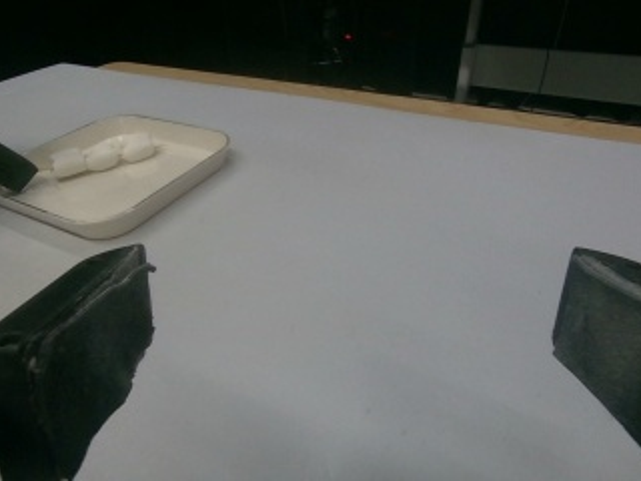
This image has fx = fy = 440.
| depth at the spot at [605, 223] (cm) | 28.0 |
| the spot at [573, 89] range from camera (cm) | 155.7 |
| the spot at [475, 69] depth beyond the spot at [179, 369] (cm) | 147.7 |
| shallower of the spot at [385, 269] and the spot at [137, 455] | spot at [137, 455] |
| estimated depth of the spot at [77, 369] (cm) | 6.3 |
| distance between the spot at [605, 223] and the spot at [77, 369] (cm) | 30.8 |
